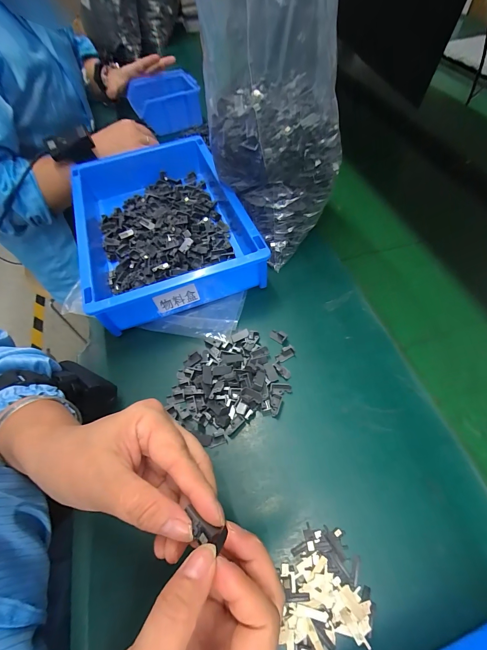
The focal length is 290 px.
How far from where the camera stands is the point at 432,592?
20.3 cm

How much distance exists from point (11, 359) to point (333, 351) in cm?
31.6

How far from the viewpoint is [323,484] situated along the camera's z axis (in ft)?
0.828

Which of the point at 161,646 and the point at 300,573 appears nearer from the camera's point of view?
the point at 161,646

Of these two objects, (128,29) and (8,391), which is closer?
(8,391)

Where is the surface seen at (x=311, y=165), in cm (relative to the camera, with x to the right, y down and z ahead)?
(8.3, -18.5, 35.5)

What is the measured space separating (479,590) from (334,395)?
17.9 centimetres

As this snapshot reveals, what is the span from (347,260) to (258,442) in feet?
0.893

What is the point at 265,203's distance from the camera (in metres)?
0.382

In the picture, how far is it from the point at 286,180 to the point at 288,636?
1.427ft

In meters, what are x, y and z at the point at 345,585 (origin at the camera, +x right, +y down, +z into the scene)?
(0.081, 0.204, 0.210)

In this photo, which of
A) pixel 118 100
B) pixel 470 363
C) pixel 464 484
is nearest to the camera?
pixel 464 484

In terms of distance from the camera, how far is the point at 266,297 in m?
0.385

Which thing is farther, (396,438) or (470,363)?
(470,363)

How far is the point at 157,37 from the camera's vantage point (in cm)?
99.2

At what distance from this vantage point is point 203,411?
0.297 meters

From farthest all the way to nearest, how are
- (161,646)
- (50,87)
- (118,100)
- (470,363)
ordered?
(118,100) > (50,87) > (470,363) > (161,646)

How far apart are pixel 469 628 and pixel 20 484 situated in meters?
0.342

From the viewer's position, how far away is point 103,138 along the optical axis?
0.548 meters

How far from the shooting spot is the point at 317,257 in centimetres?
41.7

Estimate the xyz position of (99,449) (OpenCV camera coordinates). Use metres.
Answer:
(-0.080, 0.071, 0.162)

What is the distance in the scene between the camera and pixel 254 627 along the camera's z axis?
122mm

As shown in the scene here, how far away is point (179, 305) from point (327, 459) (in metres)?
0.236
